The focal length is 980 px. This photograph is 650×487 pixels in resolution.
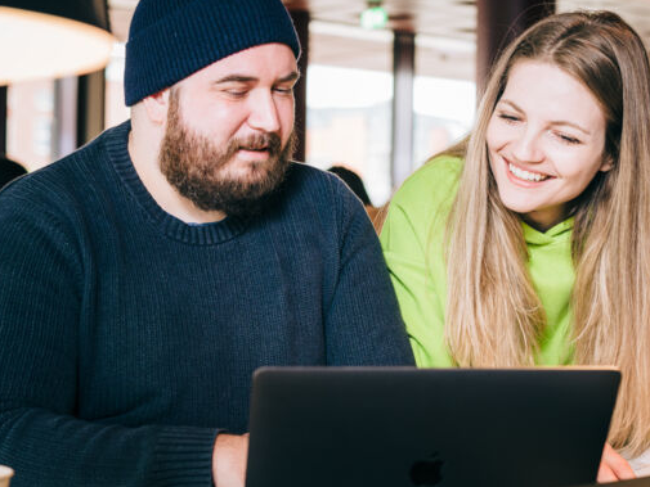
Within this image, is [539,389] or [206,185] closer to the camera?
[539,389]

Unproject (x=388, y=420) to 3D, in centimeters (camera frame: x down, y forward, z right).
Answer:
(16, 90, 6)

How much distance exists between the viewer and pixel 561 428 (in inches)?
38.7

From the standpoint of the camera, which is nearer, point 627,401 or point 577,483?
point 577,483

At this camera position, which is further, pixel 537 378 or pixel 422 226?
pixel 422 226

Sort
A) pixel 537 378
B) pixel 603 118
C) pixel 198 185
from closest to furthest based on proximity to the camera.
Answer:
pixel 537 378, pixel 198 185, pixel 603 118

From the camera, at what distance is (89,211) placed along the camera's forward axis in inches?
57.5

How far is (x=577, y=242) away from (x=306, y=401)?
3.76 ft

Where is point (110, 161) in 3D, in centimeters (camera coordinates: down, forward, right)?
(-13, 154, -33)

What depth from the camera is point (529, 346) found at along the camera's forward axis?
182 cm

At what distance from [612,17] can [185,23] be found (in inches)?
33.1

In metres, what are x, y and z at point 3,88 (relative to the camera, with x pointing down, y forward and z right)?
(-1.05, 6.75, -2.17)

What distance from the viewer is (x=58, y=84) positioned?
7.17 metres

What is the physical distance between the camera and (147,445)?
122cm

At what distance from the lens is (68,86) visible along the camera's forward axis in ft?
23.4

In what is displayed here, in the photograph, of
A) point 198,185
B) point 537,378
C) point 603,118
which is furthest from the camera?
point 603,118

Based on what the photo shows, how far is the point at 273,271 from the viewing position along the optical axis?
1583 millimetres

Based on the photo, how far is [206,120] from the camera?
4.87ft

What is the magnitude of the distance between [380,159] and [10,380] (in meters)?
7.23

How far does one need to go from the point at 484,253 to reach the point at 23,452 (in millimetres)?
936

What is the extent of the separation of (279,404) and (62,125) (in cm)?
667

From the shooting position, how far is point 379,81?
8500 mm

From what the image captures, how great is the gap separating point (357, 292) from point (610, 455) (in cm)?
52
